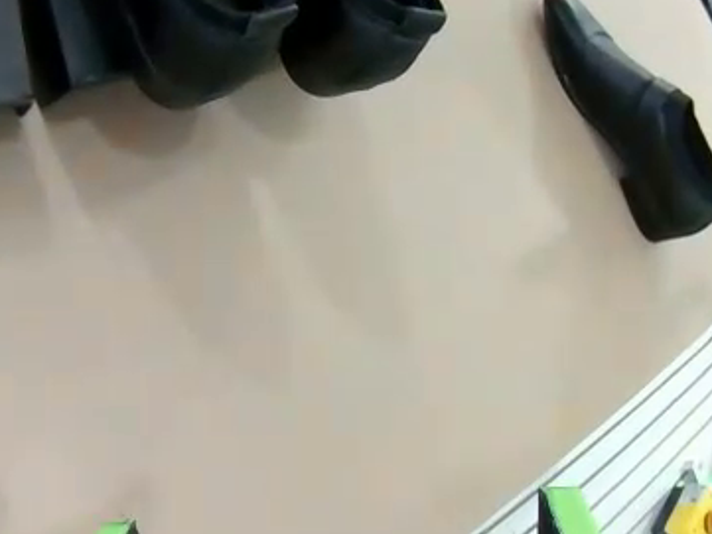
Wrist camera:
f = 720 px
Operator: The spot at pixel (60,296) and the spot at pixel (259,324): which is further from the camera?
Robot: Between the spot at pixel (60,296) and the spot at pixel (259,324), the one lying at greater depth is the spot at pixel (259,324).
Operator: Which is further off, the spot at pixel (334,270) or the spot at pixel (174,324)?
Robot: Depth comparison of the spot at pixel (334,270) and the spot at pixel (174,324): the farther is the spot at pixel (334,270).
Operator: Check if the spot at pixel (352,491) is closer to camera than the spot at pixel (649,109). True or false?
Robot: True.
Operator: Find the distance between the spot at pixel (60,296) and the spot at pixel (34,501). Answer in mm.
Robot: The segment joining the spot at pixel (60,296) and the spot at pixel (34,501) has a length of 117 mm.
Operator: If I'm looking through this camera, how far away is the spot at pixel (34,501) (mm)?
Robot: From the lens, the spot at pixel (34,501) is about 351 mm away.
